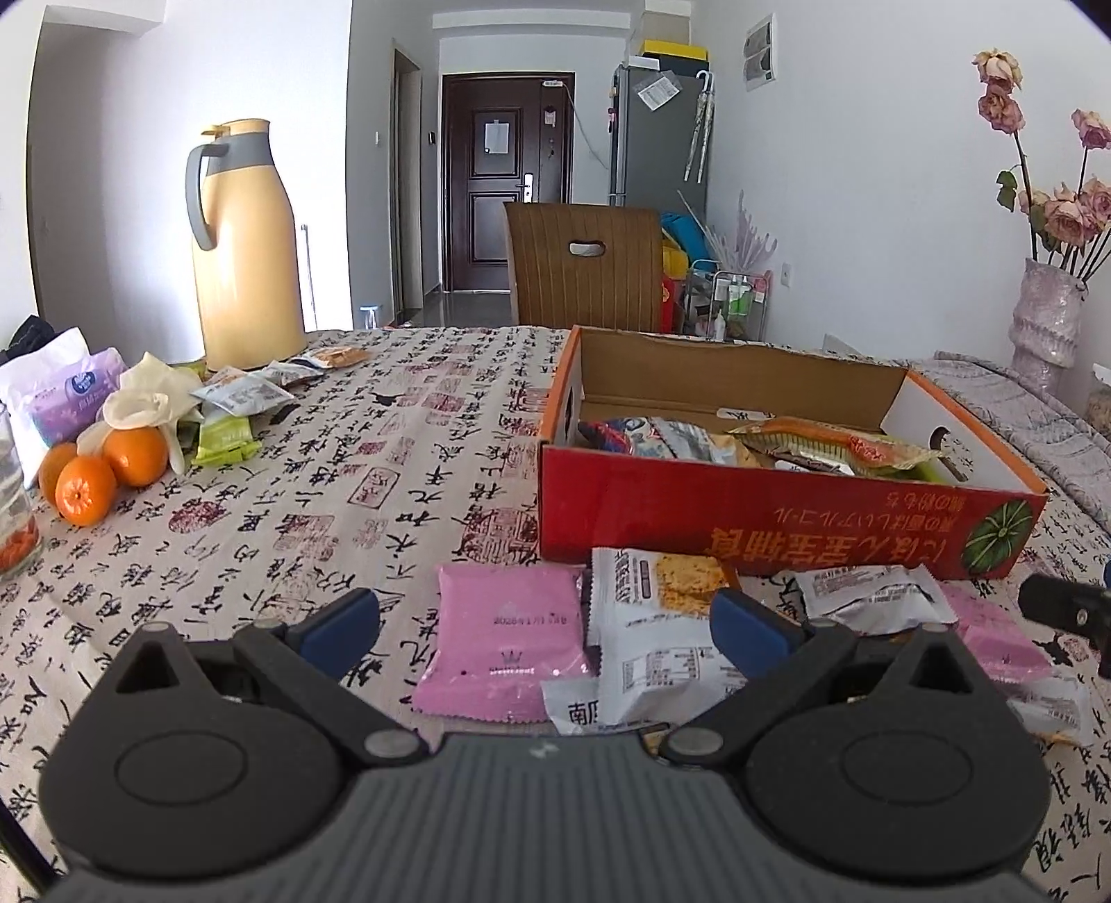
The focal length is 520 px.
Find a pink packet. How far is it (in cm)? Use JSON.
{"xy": [511, 625], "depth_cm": 20.5}
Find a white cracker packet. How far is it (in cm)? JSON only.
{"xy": [665, 669], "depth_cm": 16.4}
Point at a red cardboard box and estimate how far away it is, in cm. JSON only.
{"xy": [966, 525], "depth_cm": 22.3}
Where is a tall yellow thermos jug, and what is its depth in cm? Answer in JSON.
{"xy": [241, 214], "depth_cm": 45.8}
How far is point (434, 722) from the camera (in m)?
0.181
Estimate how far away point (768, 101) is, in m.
1.654
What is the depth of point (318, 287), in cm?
246.6
